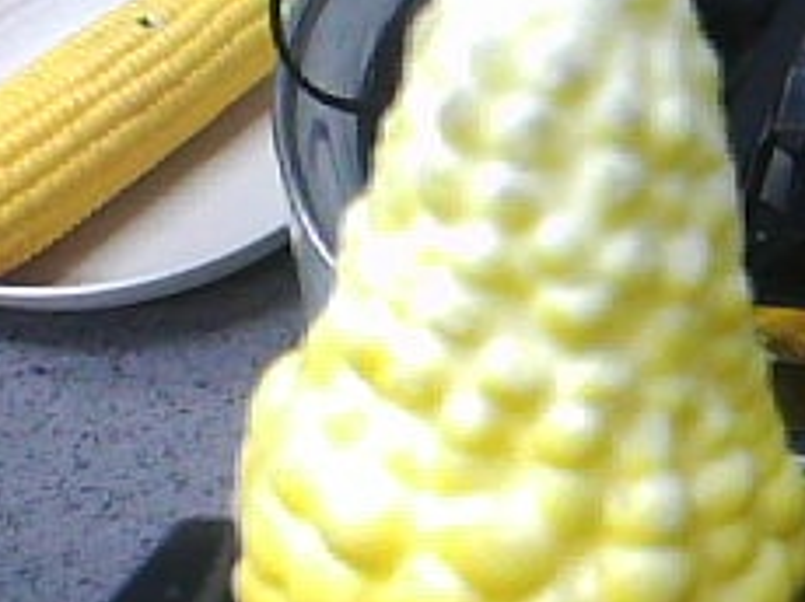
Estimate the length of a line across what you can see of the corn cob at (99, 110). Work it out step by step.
Physical size ≈ 4.7 cm
Edge pixels: (56, 46), (142, 174)
Size in the image = √((142 − 56)² + (174 − 46)²) = 154 px
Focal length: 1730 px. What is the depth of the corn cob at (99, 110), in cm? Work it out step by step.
Depth = focal length × physical size / size in the image = 1730 × 4.7 / 154 = 52.8 cm
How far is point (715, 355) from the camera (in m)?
0.101
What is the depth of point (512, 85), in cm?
9.3
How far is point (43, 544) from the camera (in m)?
0.469
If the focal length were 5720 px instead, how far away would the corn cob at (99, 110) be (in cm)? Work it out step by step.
Depth = focal length × physical size / size in the image = 5720 × 4.7 / 154 = 174.6 cm
